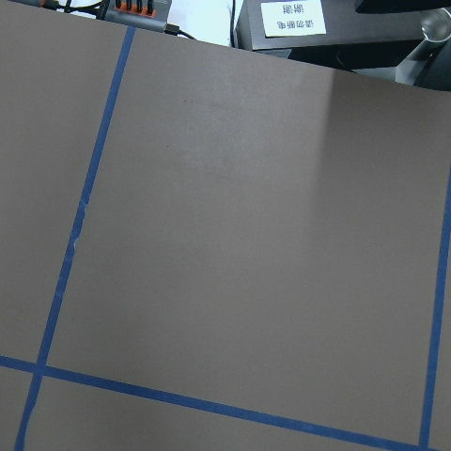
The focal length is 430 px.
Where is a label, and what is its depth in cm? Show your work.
Position in the image: (300, 18)
Edges: (263, 19), (324, 16)
Apparent span = √((324 - 263)² + (19 - 16)²) = 61 px
Actual span ≈ 8.0 cm
Depth = focal length · actual span / apparent span = 430 · 8.0 / 61 = 56.4 cm
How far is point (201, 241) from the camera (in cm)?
47.4
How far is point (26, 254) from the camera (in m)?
0.466
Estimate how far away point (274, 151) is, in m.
0.494
